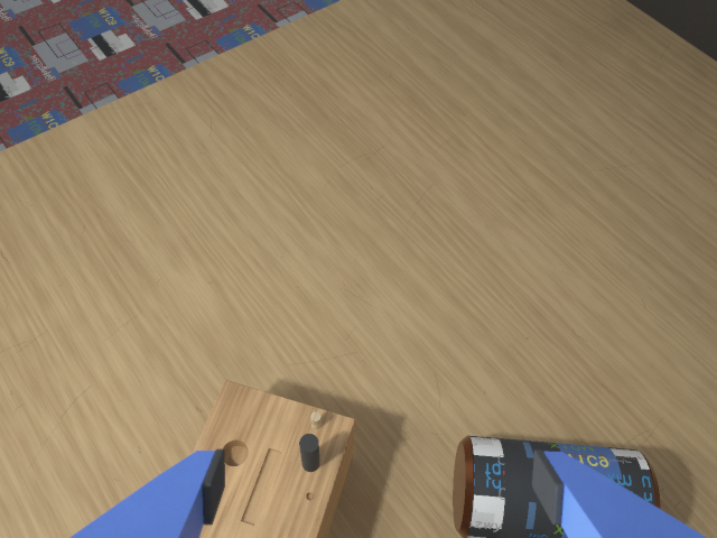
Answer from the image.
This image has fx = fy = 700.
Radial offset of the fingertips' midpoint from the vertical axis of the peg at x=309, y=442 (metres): 0.095 m
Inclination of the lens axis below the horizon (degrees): 57 deg
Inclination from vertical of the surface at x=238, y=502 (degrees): 90 deg
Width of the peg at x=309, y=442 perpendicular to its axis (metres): 0.011 m
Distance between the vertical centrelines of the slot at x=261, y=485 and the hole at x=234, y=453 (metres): 0.027 m
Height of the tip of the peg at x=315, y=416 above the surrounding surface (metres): 0.014 m
